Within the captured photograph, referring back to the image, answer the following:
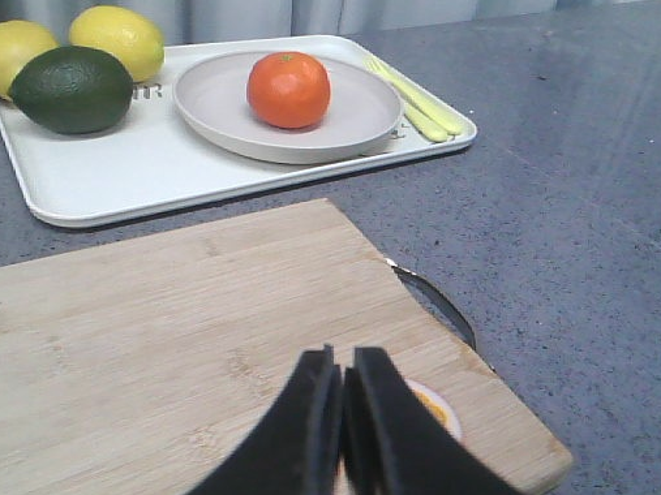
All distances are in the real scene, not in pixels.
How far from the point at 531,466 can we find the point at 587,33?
77.3cm

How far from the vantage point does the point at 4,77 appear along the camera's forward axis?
0.512 m

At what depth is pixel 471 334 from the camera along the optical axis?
37.7cm

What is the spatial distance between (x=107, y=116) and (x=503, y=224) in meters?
0.315

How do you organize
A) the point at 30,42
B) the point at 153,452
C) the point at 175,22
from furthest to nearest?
1. the point at 175,22
2. the point at 30,42
3. the point at 153,452

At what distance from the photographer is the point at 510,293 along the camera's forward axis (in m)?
0.416

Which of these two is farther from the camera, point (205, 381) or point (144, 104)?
point (144, 104)

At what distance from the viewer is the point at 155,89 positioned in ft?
1.963

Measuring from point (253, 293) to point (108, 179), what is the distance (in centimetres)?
17.3

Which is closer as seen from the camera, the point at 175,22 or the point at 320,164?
the point at 320,164

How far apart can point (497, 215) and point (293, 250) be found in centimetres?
17.5

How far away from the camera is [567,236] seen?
18.70 inches

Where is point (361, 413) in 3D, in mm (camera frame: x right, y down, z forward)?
(5, 27, 105)

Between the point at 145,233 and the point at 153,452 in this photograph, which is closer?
the point at 153,452

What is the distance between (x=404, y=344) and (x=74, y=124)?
0.312 meters

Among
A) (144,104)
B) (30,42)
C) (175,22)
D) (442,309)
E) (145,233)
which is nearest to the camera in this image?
(442,309)

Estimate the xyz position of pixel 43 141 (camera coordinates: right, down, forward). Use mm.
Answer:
(-222, -82, 503)

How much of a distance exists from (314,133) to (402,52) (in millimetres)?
259

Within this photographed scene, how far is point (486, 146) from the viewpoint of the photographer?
58.3 centimetres

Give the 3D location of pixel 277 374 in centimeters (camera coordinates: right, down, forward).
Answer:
(-2.7, 6.4, 32.3)

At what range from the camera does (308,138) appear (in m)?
0.550

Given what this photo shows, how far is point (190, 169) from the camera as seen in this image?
19.37 inches

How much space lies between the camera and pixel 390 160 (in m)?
0.531
